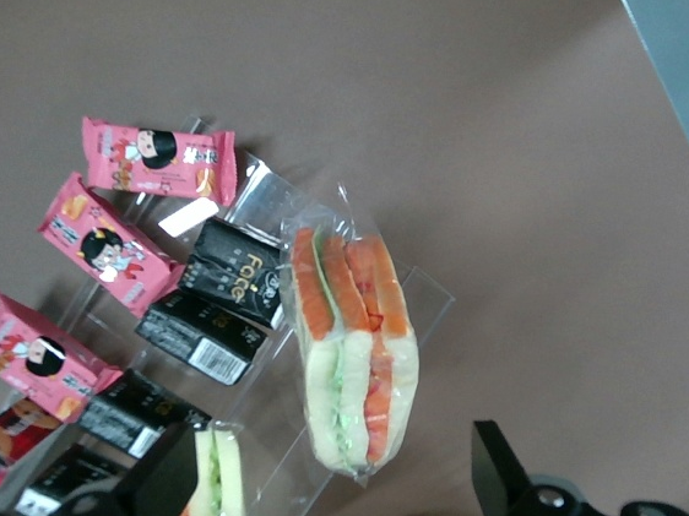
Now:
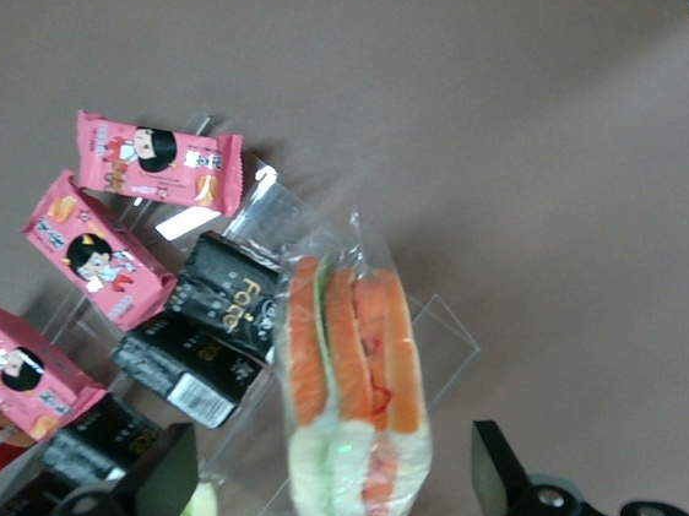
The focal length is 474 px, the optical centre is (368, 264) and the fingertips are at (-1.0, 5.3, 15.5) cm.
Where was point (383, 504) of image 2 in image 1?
[382, 416]
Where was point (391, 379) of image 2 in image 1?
[383, 307]
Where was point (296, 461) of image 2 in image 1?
[310, 378]
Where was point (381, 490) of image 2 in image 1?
[380, 401]
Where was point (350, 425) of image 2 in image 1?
[353, 340]
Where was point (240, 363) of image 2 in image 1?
[248, 330]
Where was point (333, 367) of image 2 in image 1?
[336, 301]
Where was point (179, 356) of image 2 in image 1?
[196, 323]
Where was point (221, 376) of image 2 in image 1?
[233, 340]
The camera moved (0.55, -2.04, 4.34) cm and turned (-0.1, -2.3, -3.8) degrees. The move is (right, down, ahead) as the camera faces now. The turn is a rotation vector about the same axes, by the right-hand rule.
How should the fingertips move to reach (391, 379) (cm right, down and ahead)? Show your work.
Same point in image 1: (383, 307)
Lens distortion: small
Corrected for the turn = (383, 307) rotated by (0.1, 2.3, 3.8) degrees = (399, 308)
Parallax in y = 308 − 379 = -71 px
Pixels from centre = 308 − 264 = 44 px
Depth = (focal length × move down − pixels from centre × move ahead) ÷ parallax = (474 × (-2.04) − 44 × 4.34) ÷ (-71) = (-966.96 − 190.96) ÷ (-71) = -1157.92 ÷ (-71) = 16.3 cm
Right of the camera = (x − centre x) × depth ÷ focal length = (391 − 368) × 16.3 ÷ 474 = 0.8 cm
Down from the camera = (y − centre y) × depth ÷ focal length = (379 − 264) × 16.3 ÷ 474 = 4.0 cm
Offset = (right, down, depth) − fingertips = (0.8, 4.0, 16.3) − (-1.0, 5.3, 15.5) = (1.8, -1.3, 0.8) cm
Between the fingers? maybe
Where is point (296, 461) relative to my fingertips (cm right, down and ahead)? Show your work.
Same point in image 1: (310, 378)
Lens distortion: small
Corrected for the turn = (310, 378) rotated by (0.1, 2.3, 3.8) degrees = (322, 373)
Parallax in y = 373 − 461 = -88 px
Pixels from centre = 373 − 264 = 109 px
Depth = (focal length × move down − pixels from centre × move ahead) ÷ parallax = (474 × (-2.04) − 109 × 4.34) ÷ (-88) = (-966.96 − 473.06) ÷ (-88) = -1440.02 ÷ (-88) = 16.4 cm
Right of the camera = (x − centre x) × depth ÷ focal length = (296 − 368) × 16.4 ÷ 474 = -2.5 cm
Down from the camera = (y − centre y) × depth ÷ focal length = (461 − 264) × 16.4 ÷ 474 = 6.8 cm
Offset = (right, down, depth) − fingertips = (-2.5, 6.8, 16.4) − (-1.0, 5.3, 15.5) = (-1.5, 1.5, 0.9) cm
Between the fingers? maybe
